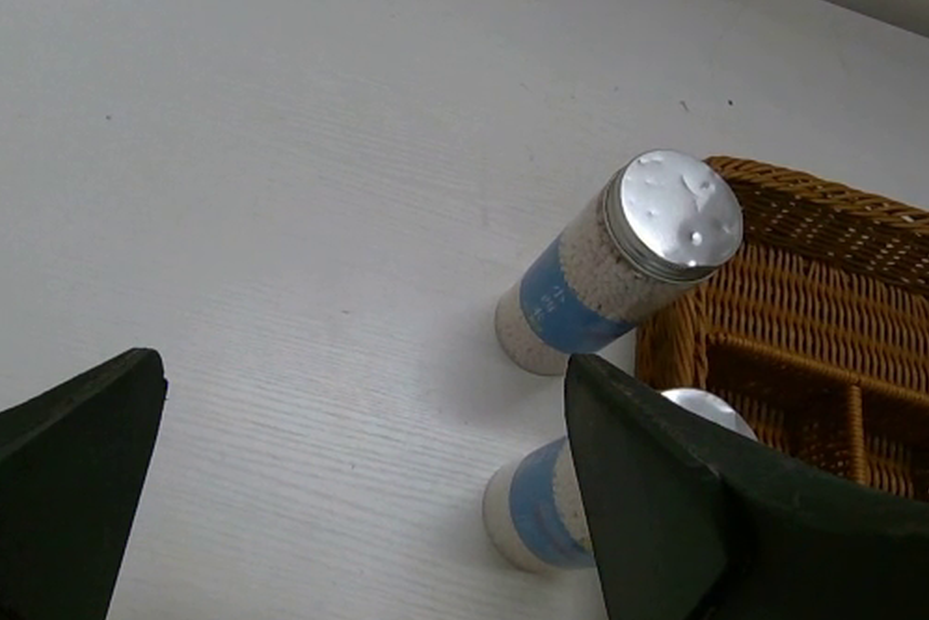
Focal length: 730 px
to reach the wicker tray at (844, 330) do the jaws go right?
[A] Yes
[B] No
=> [A]
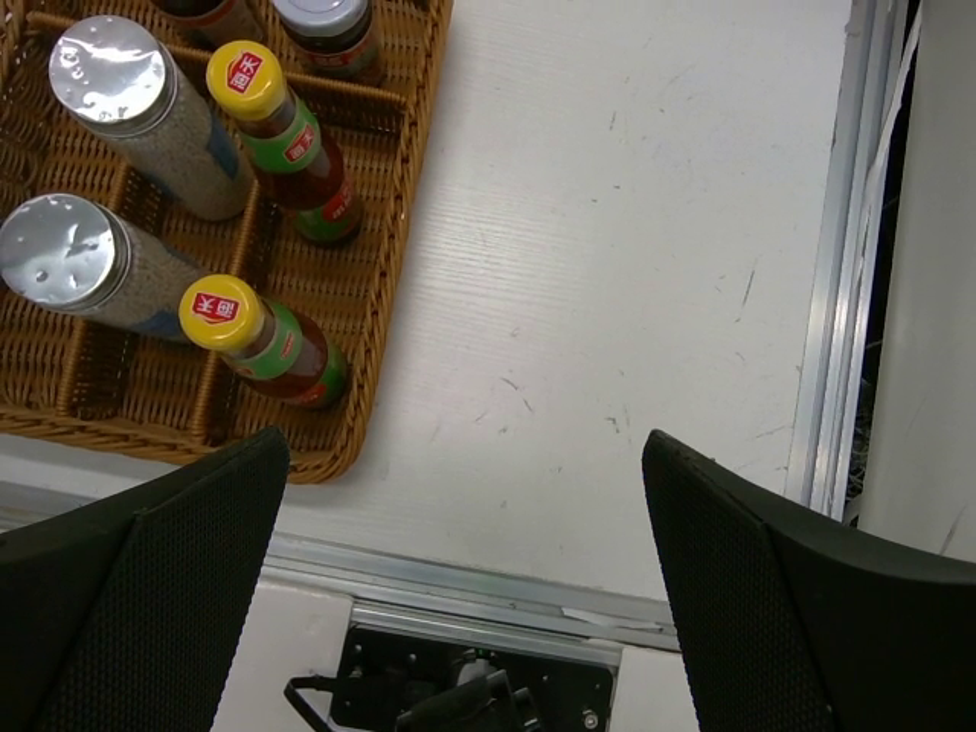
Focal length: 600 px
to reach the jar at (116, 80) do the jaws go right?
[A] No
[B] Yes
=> [A]
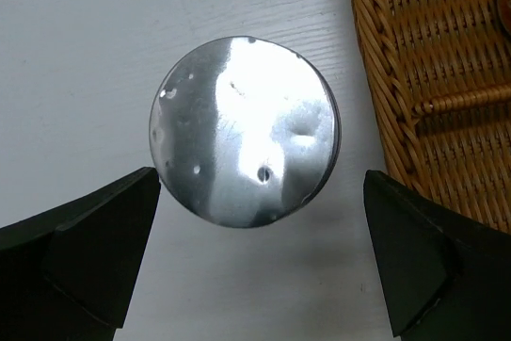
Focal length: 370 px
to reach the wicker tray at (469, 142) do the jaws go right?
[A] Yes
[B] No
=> [A]
